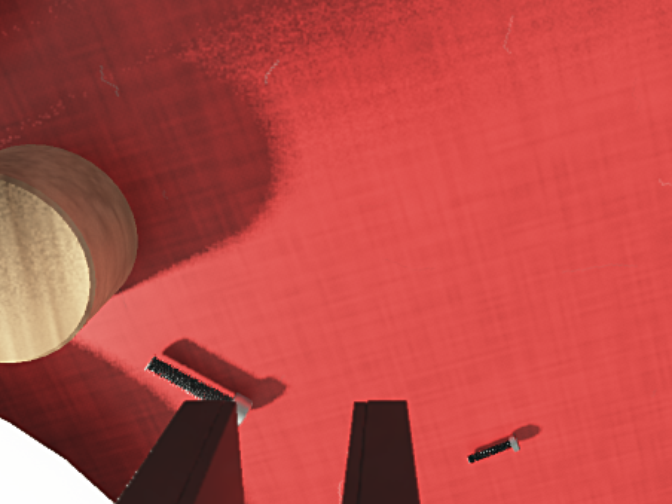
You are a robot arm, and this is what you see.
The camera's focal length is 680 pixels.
Q1. How far is the bolt @ (198, 387) from where the picture was taken (meters)?
A1. 0.21 metres

Q2. Would a move to the left bring the gripper in line with the cylinder?
A2. Yep

Q3. How deep is the bolt @ (495, 449) relative to the fingertips, in the gripper's pointing direction (meters)?
A3. 0.09 metres

Q4. left or right of the gripper, the bolt @ (495, 449)?
A4. Right

Q5. So is the bolt @ (198, 387) left of the fingers, or right of them?
A5. Left

Q6. How far up or down in the gripper frame must the TCP shift to be aligned with the cylinder (meters)?
A6. Up: 0.02 metres

Q7. i need the depth for the cylinder
Measure in meters.
A7. 0.17 metres

